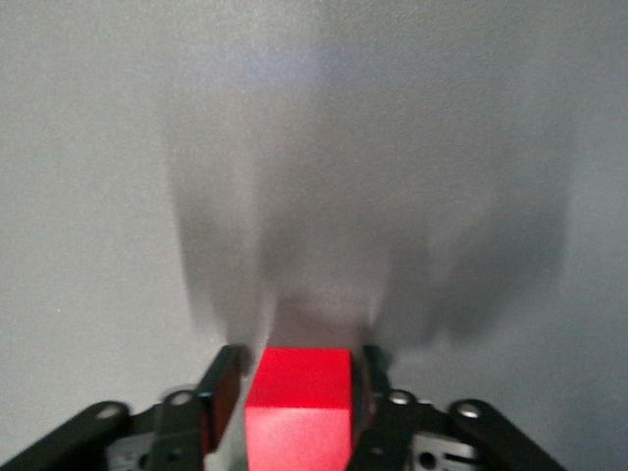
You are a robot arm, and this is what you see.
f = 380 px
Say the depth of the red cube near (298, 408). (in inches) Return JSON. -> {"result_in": 4.8}
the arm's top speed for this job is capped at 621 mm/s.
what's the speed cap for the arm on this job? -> the arm's speed is capped at 621 mm/s.
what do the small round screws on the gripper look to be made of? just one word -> metal
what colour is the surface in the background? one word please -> grey
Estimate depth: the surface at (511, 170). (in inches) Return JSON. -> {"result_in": 5.1}
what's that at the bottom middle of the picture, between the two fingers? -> a red block
